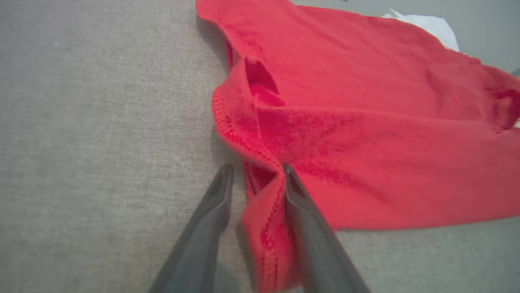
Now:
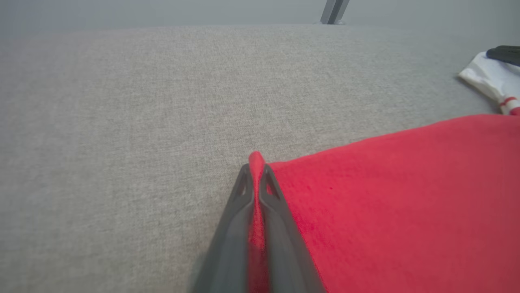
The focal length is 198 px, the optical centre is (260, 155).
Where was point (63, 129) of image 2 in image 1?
out of view
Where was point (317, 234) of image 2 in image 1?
[248, 36]
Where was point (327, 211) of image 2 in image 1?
[258, 32]
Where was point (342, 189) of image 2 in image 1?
[272, 29]
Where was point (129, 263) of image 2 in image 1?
[137, 15]
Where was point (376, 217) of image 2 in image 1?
[287, 42]
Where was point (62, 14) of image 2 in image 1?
out of view
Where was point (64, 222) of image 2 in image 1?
out of view
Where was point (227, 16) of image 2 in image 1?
out of view
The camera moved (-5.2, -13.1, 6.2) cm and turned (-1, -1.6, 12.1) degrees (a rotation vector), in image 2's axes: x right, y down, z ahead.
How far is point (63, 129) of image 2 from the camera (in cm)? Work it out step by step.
Match in image 1: out of view, so can't triangulate
Depth by eye ~ 11.2 cm
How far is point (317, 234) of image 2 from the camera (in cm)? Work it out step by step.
Match in image 1: (248, 36)
Lens distortion: small
Corrected for the turn = (248, 36) rotated by (1, 1.6, -12.1) degrees = (228, 36)
Disparity in y = 36 - 234 = -198 px
Pixels from centre = 36 - 155 = -119 px
Depth = (focal length * move down - pixels from centre * move ahead) / disparity = (198 * (-13.1) - (-119) * 6.2) / (-198) = (-2593.8 - (-737.8)) / (-198) = -1856 / (-198) = 9.4 cm
